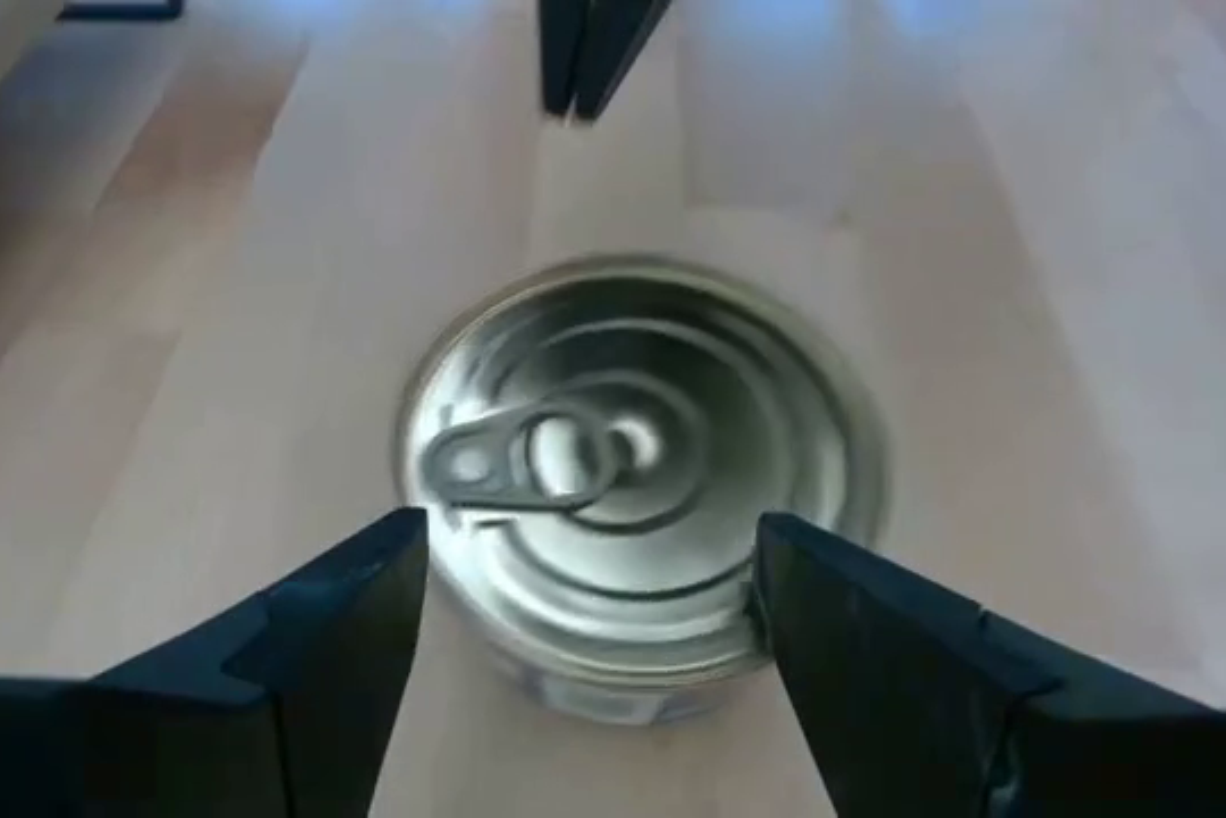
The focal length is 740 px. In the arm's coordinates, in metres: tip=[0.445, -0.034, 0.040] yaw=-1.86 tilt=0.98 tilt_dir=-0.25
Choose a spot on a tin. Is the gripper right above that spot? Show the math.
Tin: at (645, 491)
Spot straight below the gripper: (593, 570)
Gap right in the image: about 0.010 m
Gap up in the image: about 0.013 m
Image right, in the arm's axes = (cos(yaw), sin(yaw)) = (cos(-1.86), sin(-1.86)) = (-0.285, -0.958)
Image up, in the arm's axes = (-sin(yaw), cos(yaw)) = (0.958, -0.285)
Move = gap right * image right + gap up * image up = 0.010 * (-0.285, -0.958) + 0.013 * (0.958, -0.285) = (0.010, -0.013) m
New position = tip + move = (0.445, -0.034) + (0.010, -0.013) = (0.455, -0.047) m
Distance to move = sqrt(0.010^2 + (-0.013)^2) = 0.016 m
Lined up (within 0.02 m)? 0.016 < 0.02, so yes
